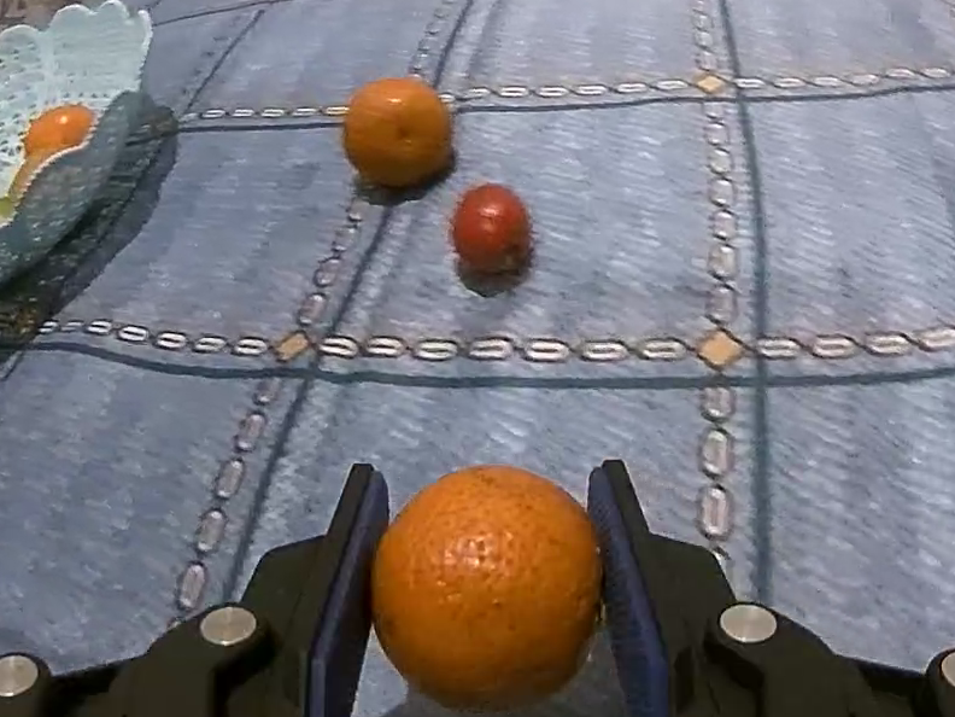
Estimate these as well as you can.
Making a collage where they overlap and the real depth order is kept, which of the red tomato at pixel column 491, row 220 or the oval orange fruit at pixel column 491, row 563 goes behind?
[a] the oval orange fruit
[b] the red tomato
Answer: b
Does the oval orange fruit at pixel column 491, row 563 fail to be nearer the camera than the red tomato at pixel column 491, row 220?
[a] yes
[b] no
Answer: b
